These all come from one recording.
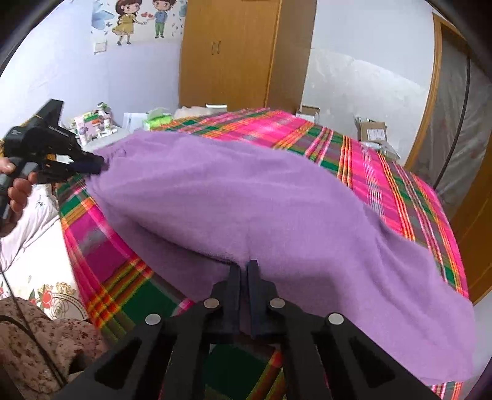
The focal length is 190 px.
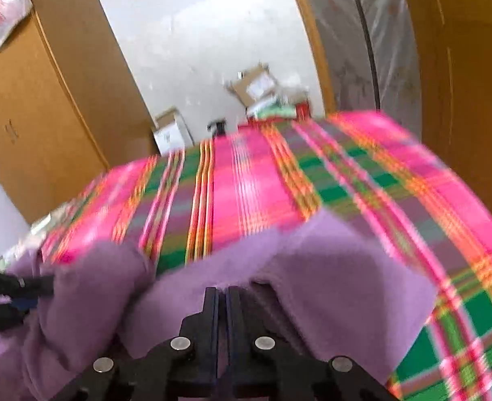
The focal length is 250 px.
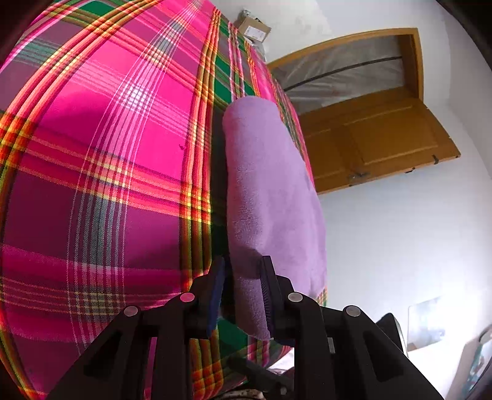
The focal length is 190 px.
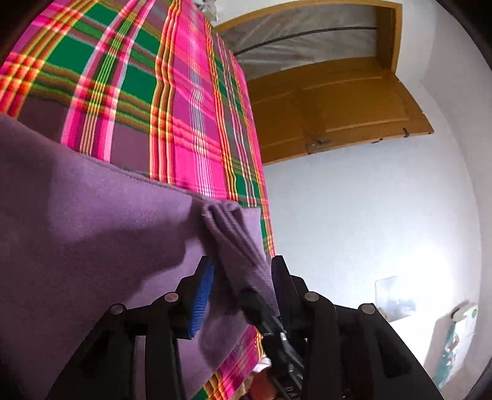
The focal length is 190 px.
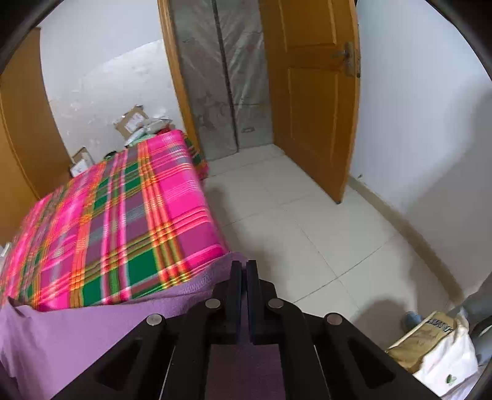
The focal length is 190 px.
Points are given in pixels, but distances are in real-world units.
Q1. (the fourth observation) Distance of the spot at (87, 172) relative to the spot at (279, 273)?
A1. Roughly 4.5 in

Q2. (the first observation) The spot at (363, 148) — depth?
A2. Roughly 19.0 in

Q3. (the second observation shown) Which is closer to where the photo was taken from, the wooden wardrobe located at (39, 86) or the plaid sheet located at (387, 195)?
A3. The plaid sheet

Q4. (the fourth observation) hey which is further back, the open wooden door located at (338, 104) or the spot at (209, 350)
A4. The open wooden door located at (338, 104)

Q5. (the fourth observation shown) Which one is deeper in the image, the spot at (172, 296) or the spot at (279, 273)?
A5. The spot at (279, 273)

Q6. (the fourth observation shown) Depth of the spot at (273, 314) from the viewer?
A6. Roughly 5.1 in

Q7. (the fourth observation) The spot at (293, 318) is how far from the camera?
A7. Roughly 2.8 in

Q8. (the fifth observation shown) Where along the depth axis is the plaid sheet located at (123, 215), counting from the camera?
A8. Roughly 9.2 in

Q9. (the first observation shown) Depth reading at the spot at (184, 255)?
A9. Roughly 5.9 in

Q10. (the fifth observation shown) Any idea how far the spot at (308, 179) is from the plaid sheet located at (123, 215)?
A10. Roughly 53.6 in

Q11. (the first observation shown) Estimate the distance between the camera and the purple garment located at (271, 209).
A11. Roughly 7.2 in

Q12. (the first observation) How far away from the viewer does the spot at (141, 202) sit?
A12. Roughly 7.2 in

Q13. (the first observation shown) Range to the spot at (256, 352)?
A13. Roughly 4.1 in

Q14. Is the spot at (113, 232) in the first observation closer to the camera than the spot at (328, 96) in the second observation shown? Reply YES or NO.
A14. YES

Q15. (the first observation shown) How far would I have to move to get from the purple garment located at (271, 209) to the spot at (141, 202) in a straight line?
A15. Roughly 5.4 in

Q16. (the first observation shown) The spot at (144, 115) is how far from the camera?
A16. Roughly 34.3 in

